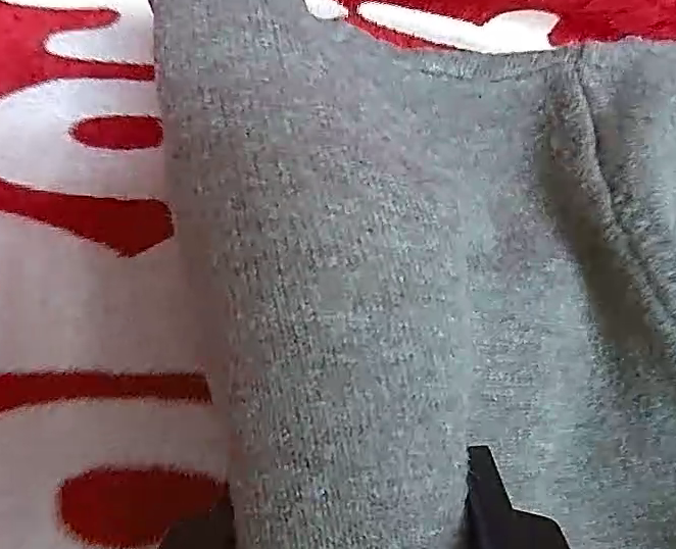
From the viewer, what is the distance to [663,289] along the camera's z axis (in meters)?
0.147

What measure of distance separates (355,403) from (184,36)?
0.086 m

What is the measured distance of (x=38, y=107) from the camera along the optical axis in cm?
22.0

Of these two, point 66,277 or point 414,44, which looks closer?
point 66,277

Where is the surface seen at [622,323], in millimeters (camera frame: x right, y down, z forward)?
(73, 12, 151)

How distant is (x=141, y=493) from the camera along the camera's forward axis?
0.157 m

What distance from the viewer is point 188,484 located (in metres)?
0.162

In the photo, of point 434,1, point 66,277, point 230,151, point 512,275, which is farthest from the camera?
point 434,1

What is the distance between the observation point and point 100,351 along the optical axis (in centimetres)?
17.6

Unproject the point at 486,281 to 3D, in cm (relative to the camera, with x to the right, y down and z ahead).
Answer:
(3.7, 0.2, 15.7)

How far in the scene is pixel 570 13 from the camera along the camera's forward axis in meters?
0.310

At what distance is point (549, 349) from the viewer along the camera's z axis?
15.0 cm

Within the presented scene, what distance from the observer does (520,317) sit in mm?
153

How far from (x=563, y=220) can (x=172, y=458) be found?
12.6 centimetres

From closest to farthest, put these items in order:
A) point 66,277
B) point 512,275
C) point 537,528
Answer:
point 537,528 < point 512,275 < point 66,277

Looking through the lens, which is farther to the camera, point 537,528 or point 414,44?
point 414,44

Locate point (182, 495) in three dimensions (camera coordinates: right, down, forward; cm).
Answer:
(-4.2, 5.9, 16.0)

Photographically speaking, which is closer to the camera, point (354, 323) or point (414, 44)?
point (354, 323)

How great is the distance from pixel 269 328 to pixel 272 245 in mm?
14

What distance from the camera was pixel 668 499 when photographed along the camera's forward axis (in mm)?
134

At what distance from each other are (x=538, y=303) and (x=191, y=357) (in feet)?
0.327

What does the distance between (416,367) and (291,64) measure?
6.6 cm

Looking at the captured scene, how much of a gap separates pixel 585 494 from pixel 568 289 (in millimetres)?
54
